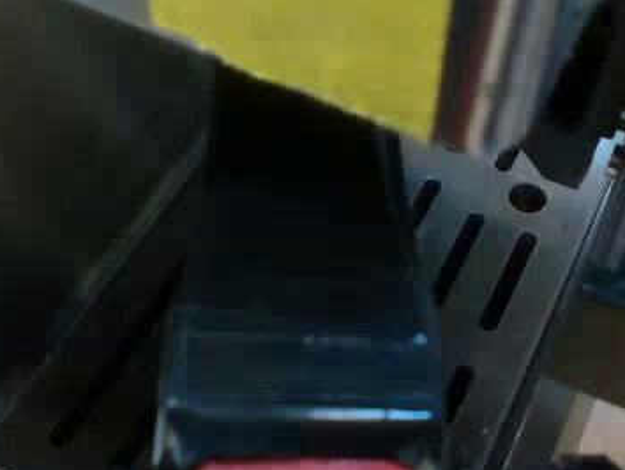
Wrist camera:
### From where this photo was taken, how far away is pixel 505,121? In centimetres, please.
approx. 8.3 cm

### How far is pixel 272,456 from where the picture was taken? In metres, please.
approx. 0.099 m

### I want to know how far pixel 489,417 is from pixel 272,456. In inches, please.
approx. 6.7 in

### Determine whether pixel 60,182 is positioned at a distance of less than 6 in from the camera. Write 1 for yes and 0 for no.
0

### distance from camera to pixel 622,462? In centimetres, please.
approx. 32.0 cm

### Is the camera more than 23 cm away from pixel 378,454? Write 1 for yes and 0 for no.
0

